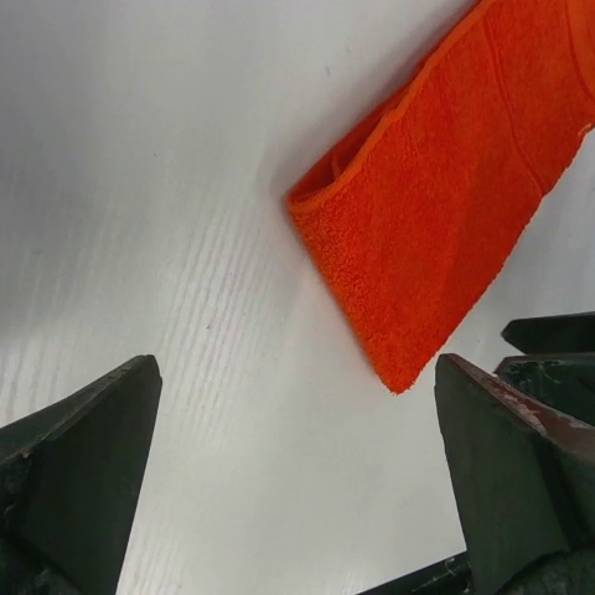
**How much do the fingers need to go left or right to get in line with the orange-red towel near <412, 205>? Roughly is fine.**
Something like 5 centimeters to the right.

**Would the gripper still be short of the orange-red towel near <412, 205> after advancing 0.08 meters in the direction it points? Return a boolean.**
True

